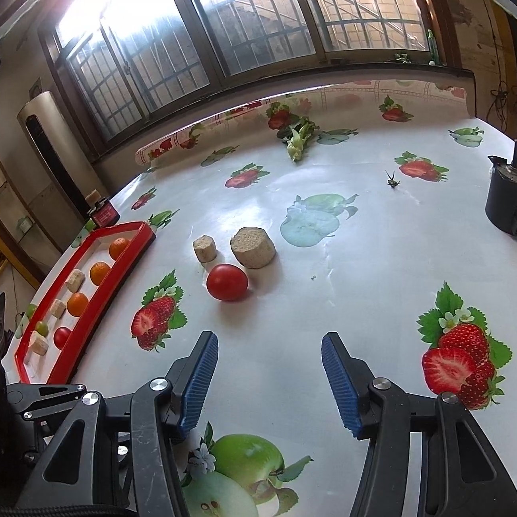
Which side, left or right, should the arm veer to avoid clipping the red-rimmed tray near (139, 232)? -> right
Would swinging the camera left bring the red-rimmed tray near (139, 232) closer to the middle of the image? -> yes
